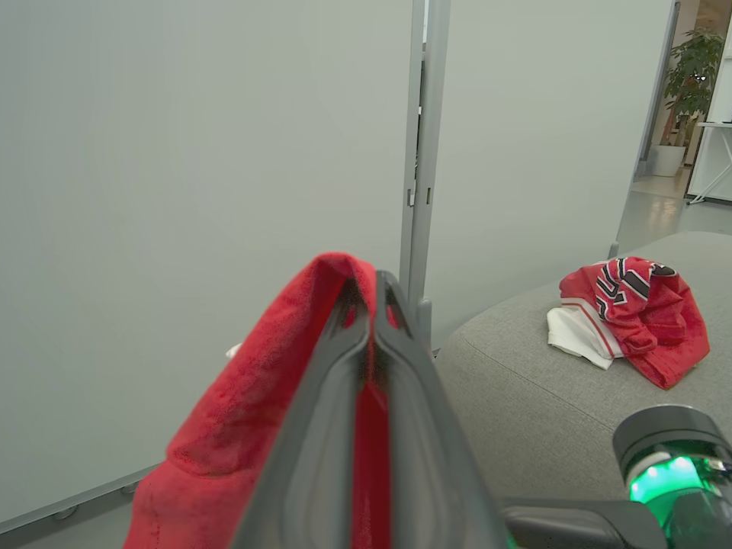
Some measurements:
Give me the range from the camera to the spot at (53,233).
Roughly 47.7 cm.
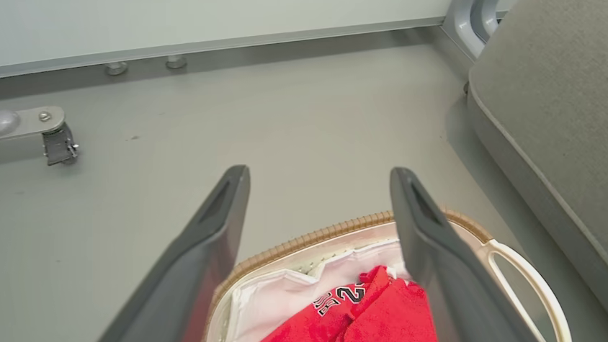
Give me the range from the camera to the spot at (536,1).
Roughly 44.1 cm.
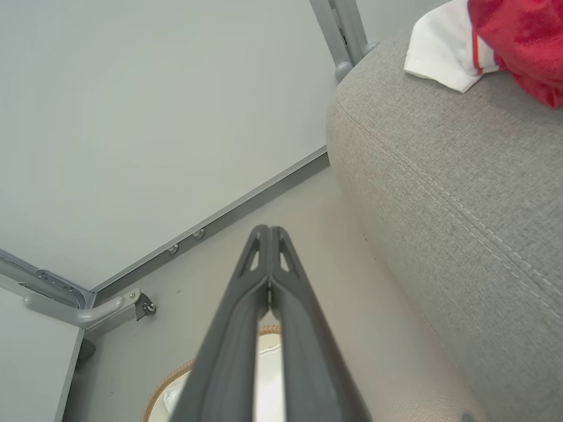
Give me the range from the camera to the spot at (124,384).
Roughly 68.7 cm.
